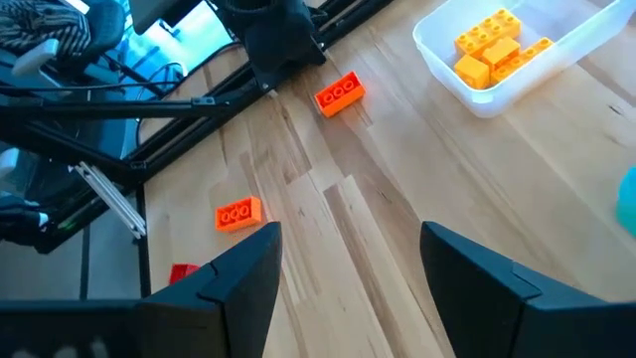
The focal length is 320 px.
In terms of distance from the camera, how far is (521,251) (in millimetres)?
298

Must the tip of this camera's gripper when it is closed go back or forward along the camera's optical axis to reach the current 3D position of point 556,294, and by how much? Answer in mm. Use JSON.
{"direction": "back", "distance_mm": 48}

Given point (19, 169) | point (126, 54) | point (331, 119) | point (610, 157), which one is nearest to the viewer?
point (610, 157)

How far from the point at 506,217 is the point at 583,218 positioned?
6.1 centimetres

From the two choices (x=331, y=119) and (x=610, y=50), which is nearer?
(x=610, y=50)

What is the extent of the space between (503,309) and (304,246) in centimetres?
34.9

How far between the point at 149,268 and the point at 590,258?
0.566m

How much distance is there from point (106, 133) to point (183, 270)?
1.252 metres

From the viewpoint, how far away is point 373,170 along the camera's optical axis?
15.71 inches

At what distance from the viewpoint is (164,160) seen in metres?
0.585

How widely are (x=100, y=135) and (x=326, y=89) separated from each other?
52.86 inches

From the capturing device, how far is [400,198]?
370 mm

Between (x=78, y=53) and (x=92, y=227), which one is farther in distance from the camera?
(x=92, y=227)

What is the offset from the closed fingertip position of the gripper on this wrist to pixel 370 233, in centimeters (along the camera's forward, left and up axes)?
(26.2, -4.2, -4.3)

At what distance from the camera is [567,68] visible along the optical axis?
0.339 m

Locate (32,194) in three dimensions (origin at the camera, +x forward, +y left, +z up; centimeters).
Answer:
(130.2, 119.2, -5.9)

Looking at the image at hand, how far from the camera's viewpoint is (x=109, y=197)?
53.6 centimetres

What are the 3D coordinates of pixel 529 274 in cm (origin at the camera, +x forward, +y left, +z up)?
(6.9, -4.4, -2.1)

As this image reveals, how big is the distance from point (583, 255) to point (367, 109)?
281mm

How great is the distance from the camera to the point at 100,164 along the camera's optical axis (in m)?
0.535

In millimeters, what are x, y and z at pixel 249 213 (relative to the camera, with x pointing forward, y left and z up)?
(438, 101, -45)

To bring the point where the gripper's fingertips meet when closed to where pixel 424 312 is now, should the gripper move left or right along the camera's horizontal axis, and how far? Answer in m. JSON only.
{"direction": "right", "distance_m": 0.088}

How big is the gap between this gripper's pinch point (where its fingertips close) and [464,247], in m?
0.036

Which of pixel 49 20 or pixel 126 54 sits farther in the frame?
pixel 126 54

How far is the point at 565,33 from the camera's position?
13.87 inches

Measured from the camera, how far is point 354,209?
391 mm

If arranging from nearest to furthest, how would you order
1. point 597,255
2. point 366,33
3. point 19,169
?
point 597,255 → point 366,33 → point 19,169
